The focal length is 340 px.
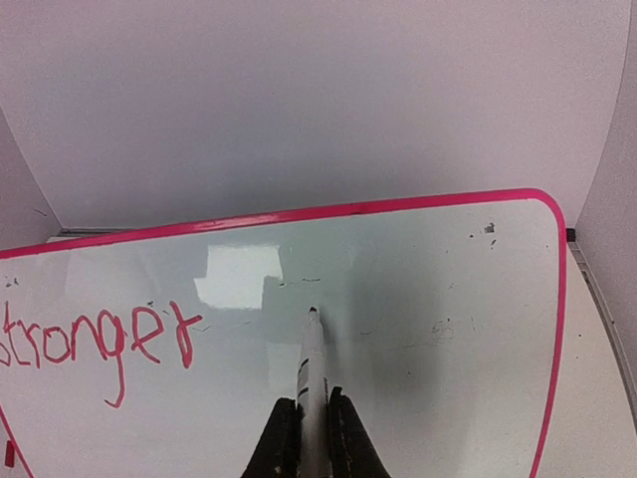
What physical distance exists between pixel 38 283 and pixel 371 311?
199 millimetres

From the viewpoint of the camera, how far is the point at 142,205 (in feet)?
2.127

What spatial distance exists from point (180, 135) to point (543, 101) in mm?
553

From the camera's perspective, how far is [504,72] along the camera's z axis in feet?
1.175

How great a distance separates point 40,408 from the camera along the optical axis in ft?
0.565

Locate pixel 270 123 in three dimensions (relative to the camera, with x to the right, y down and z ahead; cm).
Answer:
(-6.1, -17.0, 48.2)

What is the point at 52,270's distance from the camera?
16.5cm

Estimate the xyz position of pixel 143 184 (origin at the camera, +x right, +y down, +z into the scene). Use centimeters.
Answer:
(-32.6, -10.7, 60.8)

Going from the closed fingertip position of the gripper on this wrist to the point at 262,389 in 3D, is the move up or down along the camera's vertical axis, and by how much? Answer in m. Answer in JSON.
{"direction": "down", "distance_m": 0.029}

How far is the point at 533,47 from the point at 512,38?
3.3cm

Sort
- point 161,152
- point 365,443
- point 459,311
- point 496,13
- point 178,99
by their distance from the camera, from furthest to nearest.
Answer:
point 161,152 > point 178,99 > point 496,13 > point 459,311 > point 365,443

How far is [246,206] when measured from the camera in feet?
1.968

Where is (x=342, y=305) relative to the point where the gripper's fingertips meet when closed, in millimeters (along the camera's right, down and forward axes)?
(13, -19, 72)

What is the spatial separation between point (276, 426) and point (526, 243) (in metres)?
0.157

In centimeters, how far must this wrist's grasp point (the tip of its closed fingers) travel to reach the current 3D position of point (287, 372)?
7.9

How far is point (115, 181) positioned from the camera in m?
0.615

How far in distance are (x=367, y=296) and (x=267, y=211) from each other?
46.9 cm

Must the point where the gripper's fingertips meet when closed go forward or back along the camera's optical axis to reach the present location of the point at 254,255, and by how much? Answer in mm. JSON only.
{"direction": "forward", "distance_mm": 72}

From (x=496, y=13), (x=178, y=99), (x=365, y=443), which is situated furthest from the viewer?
(x=178, y=99)

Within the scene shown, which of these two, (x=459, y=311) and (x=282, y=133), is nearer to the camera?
(x=459, y=311)

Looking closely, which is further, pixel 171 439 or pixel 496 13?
pixel 496 13

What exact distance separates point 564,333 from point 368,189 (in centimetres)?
35.9

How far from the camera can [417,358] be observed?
167mm

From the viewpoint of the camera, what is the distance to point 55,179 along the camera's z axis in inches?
25.43

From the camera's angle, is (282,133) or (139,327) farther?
(282,133)

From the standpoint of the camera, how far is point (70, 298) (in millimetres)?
166

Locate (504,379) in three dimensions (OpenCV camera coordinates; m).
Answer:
(0.112, 0.082, 0.167)
